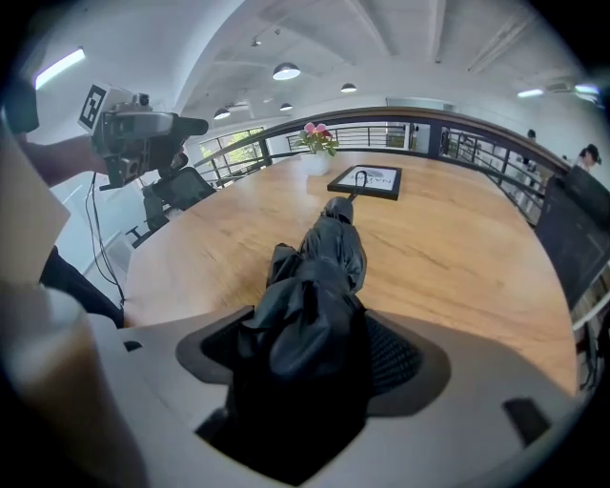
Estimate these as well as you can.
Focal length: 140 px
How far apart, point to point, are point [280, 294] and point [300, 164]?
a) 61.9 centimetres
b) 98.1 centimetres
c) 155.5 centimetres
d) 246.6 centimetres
a
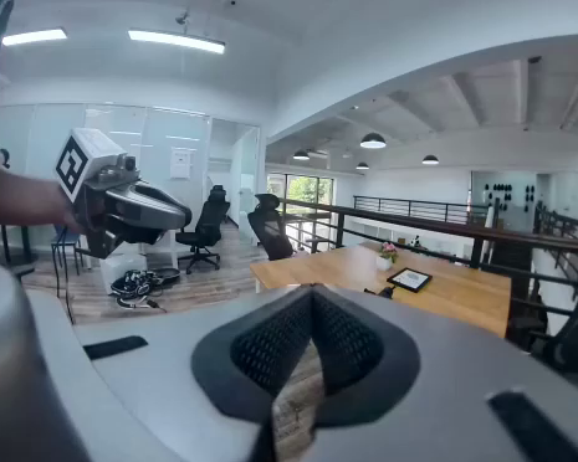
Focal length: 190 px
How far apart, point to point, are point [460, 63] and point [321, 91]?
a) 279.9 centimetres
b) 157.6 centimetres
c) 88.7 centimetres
b
